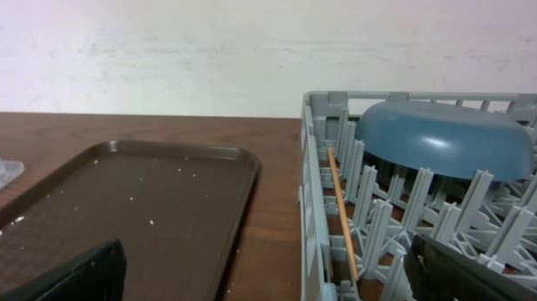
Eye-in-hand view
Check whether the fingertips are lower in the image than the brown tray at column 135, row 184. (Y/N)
Y

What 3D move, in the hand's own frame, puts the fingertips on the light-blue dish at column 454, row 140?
right: 193 mm, then down: 32 mm, then forward: 197 mm

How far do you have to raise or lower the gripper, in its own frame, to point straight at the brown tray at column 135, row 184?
down: 138 mm

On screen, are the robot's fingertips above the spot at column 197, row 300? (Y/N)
Y

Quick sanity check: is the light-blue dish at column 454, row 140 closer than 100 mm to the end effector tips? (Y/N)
N

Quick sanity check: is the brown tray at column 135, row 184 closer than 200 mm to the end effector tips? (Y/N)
N

